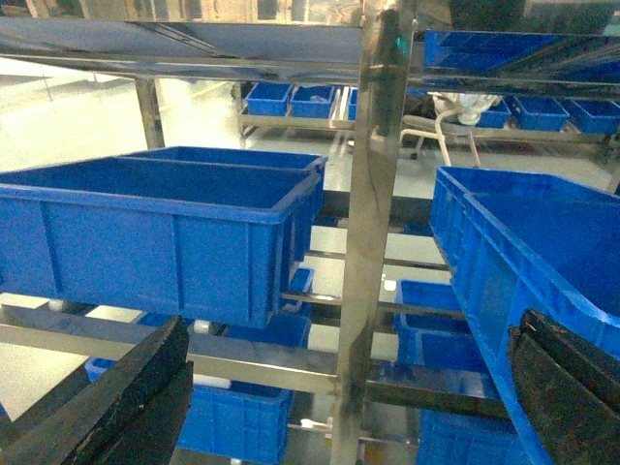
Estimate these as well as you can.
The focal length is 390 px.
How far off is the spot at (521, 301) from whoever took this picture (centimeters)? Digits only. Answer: 41.0
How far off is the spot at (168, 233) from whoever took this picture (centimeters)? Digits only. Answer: 50.2
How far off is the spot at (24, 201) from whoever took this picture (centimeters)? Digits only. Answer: 52.2
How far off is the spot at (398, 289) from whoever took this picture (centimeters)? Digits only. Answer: 125.7
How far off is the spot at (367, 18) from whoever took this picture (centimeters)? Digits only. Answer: 28.8
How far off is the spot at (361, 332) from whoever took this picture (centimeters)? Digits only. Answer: 43.5
